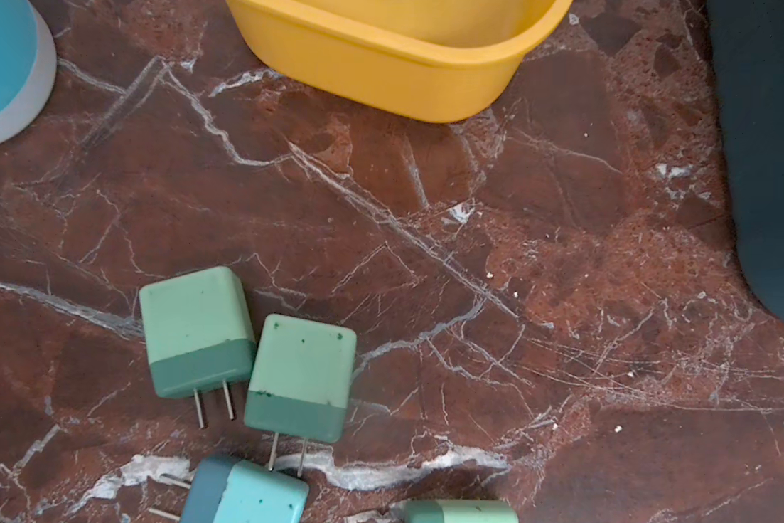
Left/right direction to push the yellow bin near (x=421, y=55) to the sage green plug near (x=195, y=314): left.
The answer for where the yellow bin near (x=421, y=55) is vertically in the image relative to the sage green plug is up.
